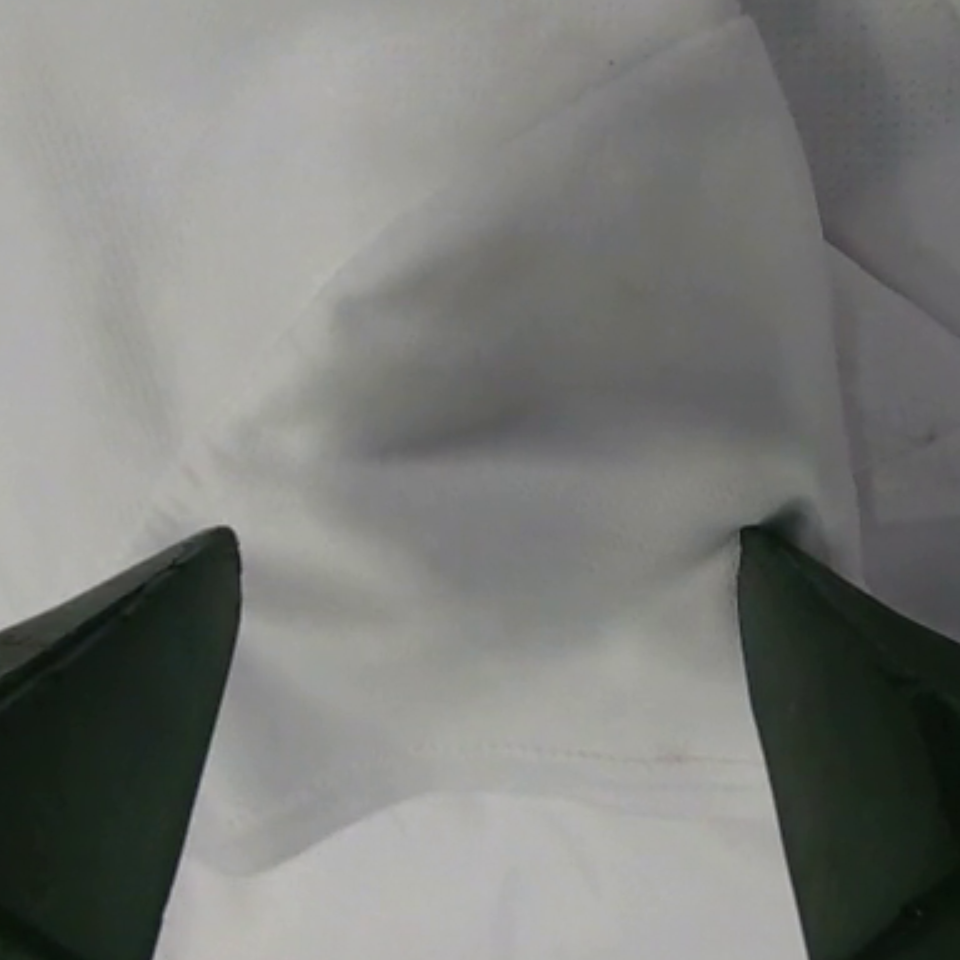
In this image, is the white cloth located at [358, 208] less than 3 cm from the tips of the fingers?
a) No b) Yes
a)
